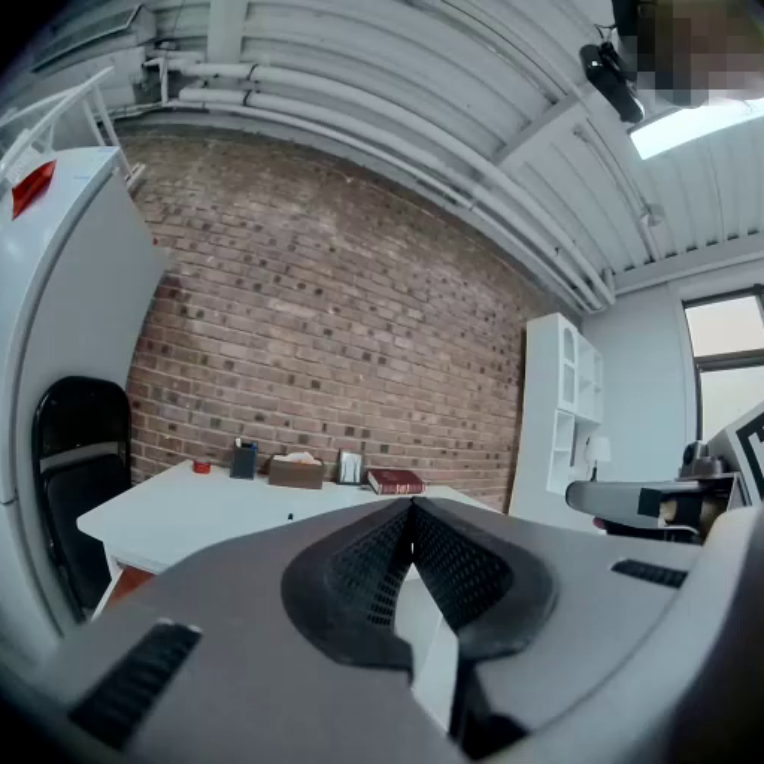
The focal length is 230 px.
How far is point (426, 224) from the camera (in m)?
1.327
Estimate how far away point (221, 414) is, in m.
0.742
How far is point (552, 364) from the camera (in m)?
1.374
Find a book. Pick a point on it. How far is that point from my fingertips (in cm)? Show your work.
Where the fingertips would meet: pixel (429, 488), depth ≈ 11.0 cm
Book: pixel (394, 481), depth ≈ 93.0 cm
Ahead = object depth − fingertip depth = 93.0 − 11.0 = 82.0 cm
Right of the fingertips ≈ -9.1 cm
Down from the fingertips ≈ 36.4 cm
Distance = √(ahead² + right² + down²) = √(82.0² + (-9.1)² + 36.4²) = 90.2 cm
